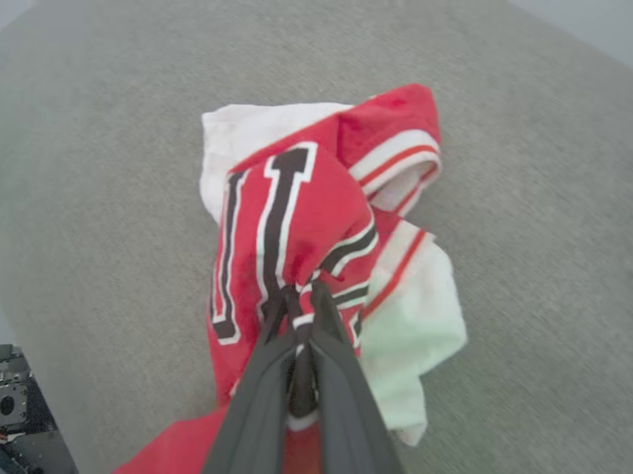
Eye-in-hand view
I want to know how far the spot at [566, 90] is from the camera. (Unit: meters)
0.24 meters.
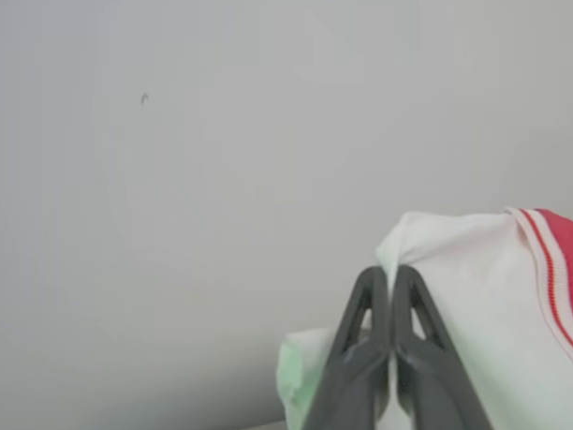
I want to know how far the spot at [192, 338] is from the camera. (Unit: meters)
0.55 meters.
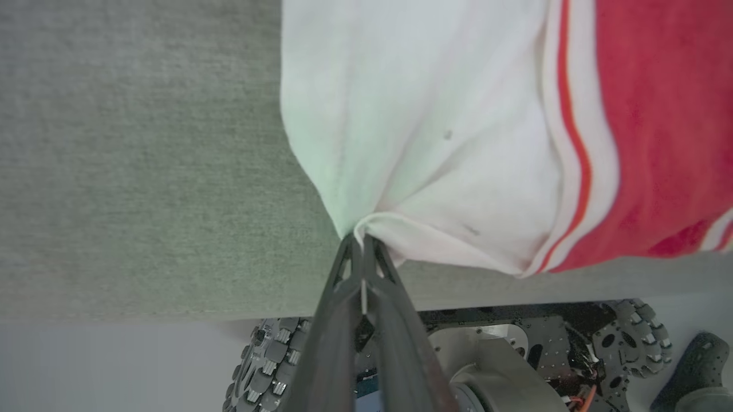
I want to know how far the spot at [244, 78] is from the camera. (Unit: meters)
0.08 meters.
